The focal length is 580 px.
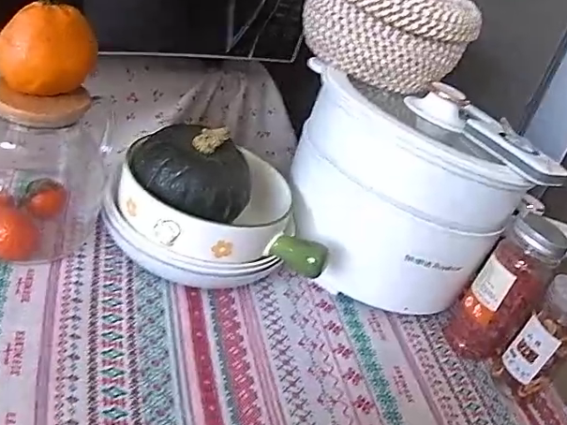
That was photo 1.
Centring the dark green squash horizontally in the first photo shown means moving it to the right.
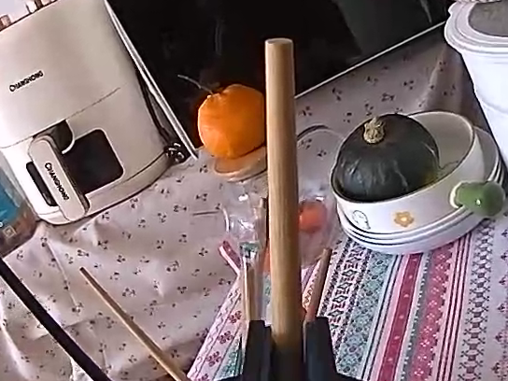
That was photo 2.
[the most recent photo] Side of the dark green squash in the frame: right.
